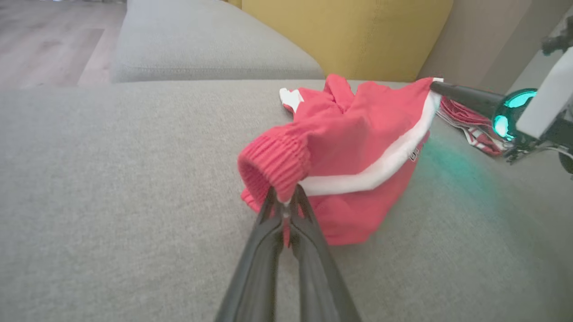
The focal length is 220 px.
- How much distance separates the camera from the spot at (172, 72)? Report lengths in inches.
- Roughly 19.2in.
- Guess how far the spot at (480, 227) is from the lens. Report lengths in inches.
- About 8.4in from the camera.
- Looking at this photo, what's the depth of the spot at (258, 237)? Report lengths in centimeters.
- I'd say 7.1cm.
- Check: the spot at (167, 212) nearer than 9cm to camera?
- No
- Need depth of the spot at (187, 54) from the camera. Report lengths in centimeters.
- I'd estimate 51.6cm.
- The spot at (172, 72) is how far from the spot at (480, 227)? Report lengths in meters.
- About 0.584m apart.
